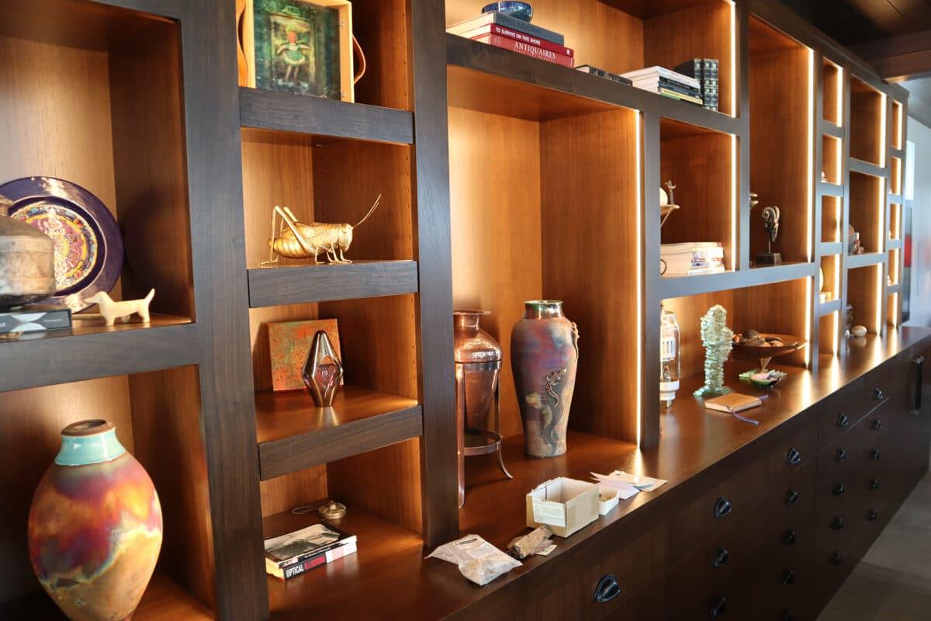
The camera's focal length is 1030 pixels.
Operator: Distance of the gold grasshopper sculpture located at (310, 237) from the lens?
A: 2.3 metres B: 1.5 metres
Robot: A
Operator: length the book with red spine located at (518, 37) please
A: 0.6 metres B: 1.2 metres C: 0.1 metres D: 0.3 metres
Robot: D
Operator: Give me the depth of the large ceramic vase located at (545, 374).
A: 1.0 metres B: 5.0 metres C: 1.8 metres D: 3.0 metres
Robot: D
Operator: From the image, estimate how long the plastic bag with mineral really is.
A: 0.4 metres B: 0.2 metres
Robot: B
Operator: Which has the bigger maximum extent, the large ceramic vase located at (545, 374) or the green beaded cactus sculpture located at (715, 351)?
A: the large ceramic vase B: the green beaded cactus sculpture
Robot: A
